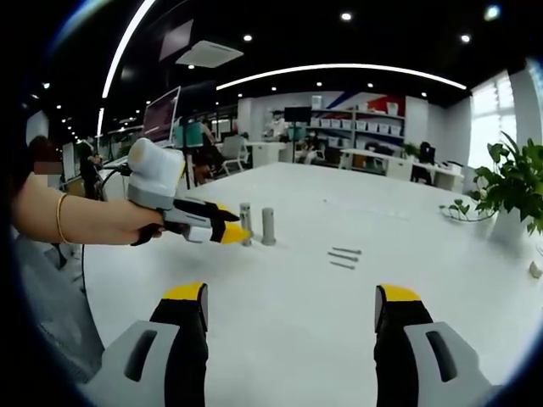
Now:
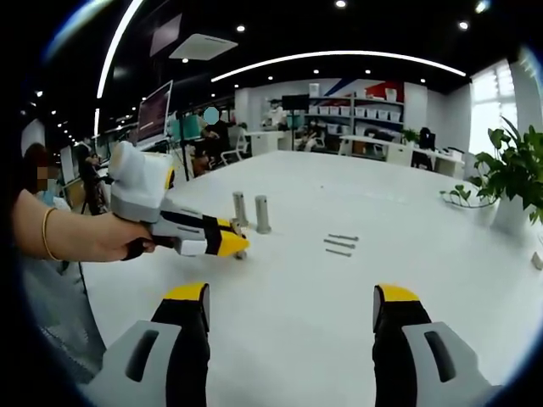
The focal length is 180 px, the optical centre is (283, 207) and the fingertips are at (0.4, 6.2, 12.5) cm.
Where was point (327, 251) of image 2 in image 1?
[331, 263]
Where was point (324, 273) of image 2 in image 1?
[328, 284]
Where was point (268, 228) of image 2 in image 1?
[273, 240]
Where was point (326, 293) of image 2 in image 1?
[330, 303]
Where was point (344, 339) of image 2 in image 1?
[345, 347]
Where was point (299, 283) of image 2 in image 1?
[304, 293]
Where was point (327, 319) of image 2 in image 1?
[330, 328]
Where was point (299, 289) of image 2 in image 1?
[304, 299]
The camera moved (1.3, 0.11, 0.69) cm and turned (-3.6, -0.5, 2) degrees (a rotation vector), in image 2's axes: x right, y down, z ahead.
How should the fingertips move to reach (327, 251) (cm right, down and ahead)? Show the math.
Same point in image 1: (331, 263)
Lens distortion: small
With the camera's turn undone = (331, 263) rotated by (3.6, 0.5, -2) degrees = (334, 249)
Parallax in x = 334 - 327 = 7 px, too small to triangulate
Depth by eye: about 26.0 cm
Right of the camera: about 6.7 cm
Down from the camera: about 6.7 cm
Offset = (right, down, depth) - fingertips = (6.7, 6.7, 26.0) - (0.4, 6.2, 12.5) = (6.3, 0.5, 13.5) cm
Between the fingers? no
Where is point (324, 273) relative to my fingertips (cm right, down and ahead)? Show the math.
Same point in image 1: (328, 284)
Lens distortion: small
With the camera's turn undone = (328, 284) rotated by (3.6, 0.5, -2) degrees = (331, 270)
Parallax in x = 331 - 324 = 7 px, too small to triangulate
Depth by eye: about 22.0 cm
Right of the camera: about 5.4 cm
Down from the camera: about 8.7 cm
Offset = (right, down, depth) - fingertips = (5.4, 8.7, 22.0) - (0.4, 6.2, 12.5) = (5.0, 2.5, 9.5) cm
Between the fingers? no
